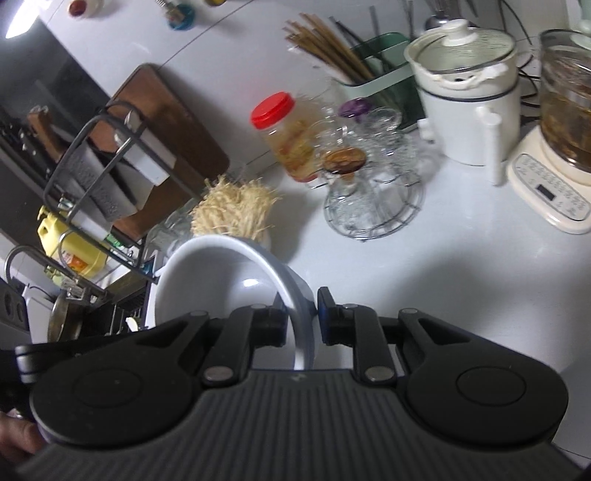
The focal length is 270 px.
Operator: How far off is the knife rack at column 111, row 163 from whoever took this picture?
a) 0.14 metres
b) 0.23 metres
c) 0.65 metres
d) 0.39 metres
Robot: d) 0.39 metres
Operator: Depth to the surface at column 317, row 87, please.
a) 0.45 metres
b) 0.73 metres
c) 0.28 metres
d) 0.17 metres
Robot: a) 0.45 metres
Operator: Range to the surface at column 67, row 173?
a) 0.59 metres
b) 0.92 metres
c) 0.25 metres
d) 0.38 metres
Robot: d) 0.38 metres
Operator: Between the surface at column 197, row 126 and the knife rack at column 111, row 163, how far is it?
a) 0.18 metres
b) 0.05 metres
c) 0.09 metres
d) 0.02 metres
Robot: a) 0.18 metres
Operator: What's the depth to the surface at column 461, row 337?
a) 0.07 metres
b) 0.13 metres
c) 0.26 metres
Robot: a) 0.07 metres
